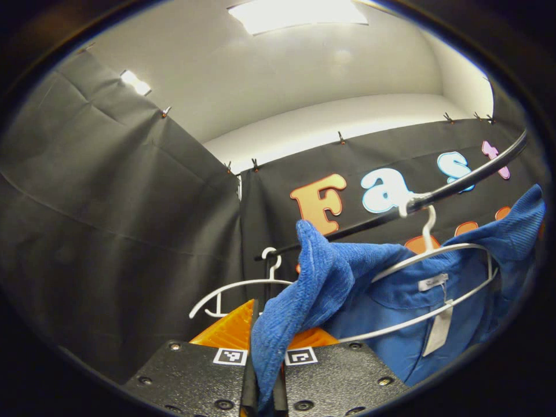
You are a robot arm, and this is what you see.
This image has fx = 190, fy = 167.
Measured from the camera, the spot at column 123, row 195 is 42 centimeters away.
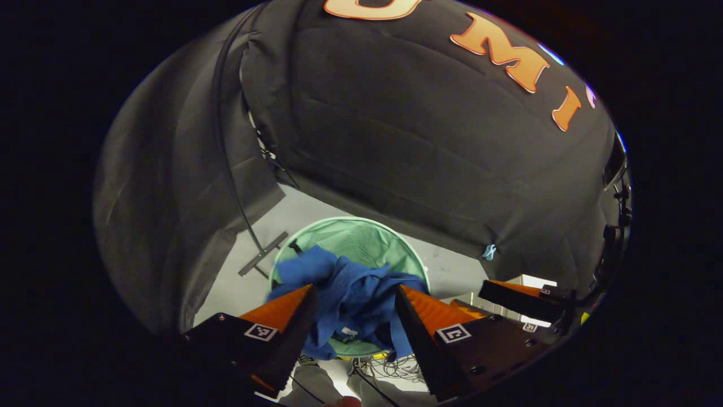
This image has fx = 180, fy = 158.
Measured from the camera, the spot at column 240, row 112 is 50 centimeters away.
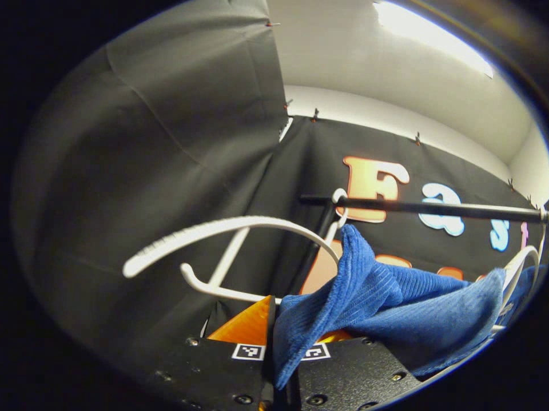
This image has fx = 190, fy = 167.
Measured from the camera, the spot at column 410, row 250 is 43 centimeters away.
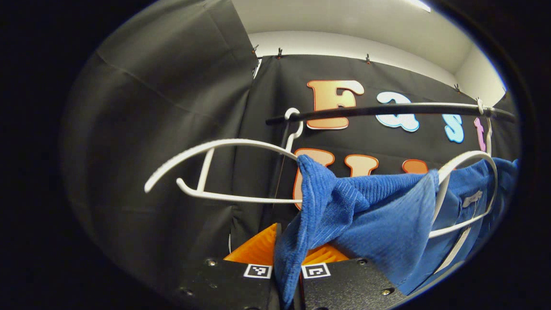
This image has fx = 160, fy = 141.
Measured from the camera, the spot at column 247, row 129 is 74 centimeters away.
